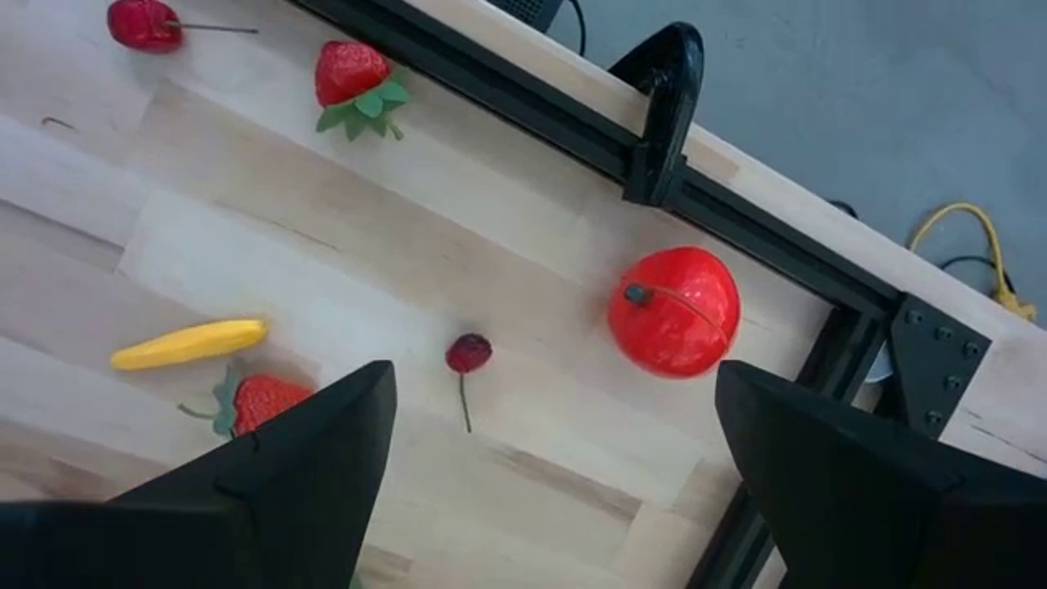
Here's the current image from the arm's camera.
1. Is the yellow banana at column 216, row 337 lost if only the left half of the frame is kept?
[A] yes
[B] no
[B] no
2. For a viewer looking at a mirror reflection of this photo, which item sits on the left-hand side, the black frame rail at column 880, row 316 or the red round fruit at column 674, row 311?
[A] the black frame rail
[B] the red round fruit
[A] the black frame rail
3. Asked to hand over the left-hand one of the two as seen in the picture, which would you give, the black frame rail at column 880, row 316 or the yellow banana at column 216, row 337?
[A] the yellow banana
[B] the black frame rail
[A] the yellow banana
